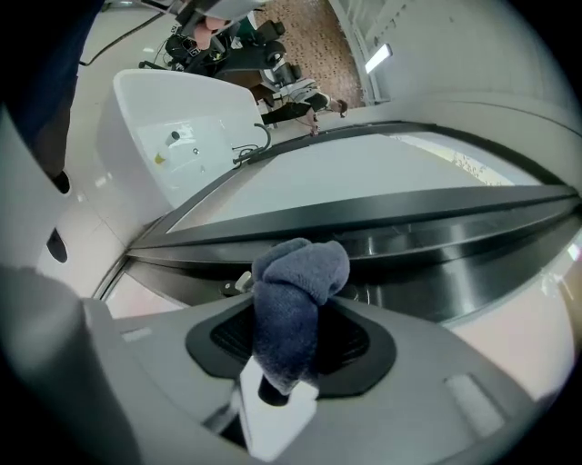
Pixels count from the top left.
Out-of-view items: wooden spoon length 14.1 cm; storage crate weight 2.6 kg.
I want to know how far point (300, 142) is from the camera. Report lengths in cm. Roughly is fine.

152 cm

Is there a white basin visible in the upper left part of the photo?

Yes, there is.

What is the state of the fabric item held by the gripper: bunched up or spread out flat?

Bunched up.

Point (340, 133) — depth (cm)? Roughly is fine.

135 cm

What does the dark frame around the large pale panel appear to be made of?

It appears to be made of metal.

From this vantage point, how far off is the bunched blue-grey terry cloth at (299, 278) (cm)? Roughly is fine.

9 cm

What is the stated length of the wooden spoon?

The stated length of the wooden spoon is 14.1 cm.

